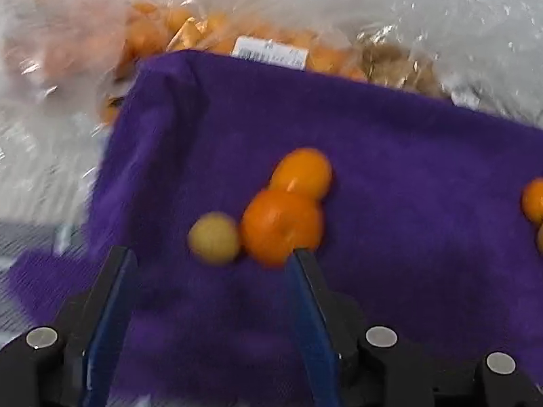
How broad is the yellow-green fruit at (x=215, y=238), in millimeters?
approximately 25mm
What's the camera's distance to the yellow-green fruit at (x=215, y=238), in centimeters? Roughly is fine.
approximately 20cm
